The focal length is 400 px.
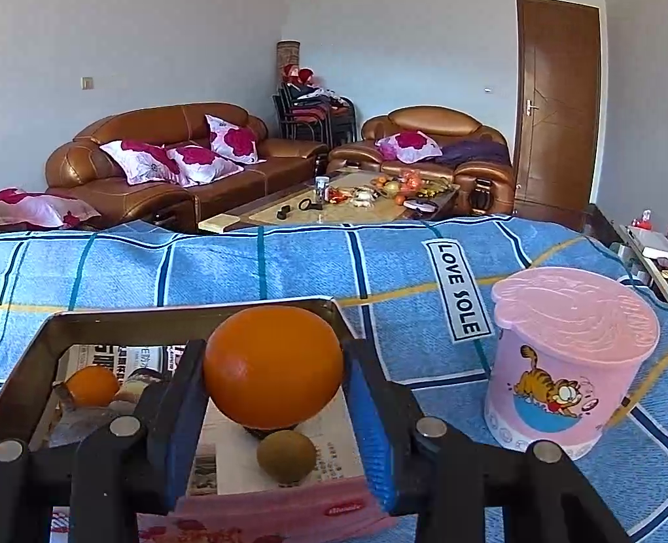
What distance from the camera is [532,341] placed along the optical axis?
174 millimetres

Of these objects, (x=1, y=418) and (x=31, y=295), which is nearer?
(x=1, y=418)

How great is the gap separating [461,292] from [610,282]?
12.4 cm

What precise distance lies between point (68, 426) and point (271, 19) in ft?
14.953

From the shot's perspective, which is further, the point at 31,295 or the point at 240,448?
the point at 31,295

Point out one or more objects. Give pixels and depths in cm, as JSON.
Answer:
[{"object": "orange", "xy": [271, 366], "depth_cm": 10.2}]

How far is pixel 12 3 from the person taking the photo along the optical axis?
138.8 cm

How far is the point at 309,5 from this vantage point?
375.1cm

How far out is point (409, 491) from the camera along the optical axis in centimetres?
7.0

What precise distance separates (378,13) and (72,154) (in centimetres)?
330.0

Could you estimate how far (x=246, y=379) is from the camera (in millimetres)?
101

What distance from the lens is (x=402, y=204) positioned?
5.806ft

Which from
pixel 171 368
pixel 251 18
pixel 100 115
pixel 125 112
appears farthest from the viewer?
pixel 251 18

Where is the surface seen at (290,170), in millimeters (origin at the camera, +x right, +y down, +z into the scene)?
(-316, -747, 2902)

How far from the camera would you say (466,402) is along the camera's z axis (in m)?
0.246

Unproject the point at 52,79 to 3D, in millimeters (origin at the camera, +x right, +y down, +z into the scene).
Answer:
(-1731, -1204, 1850)

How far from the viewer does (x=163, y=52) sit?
102.67 inches

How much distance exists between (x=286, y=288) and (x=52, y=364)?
0.184 m
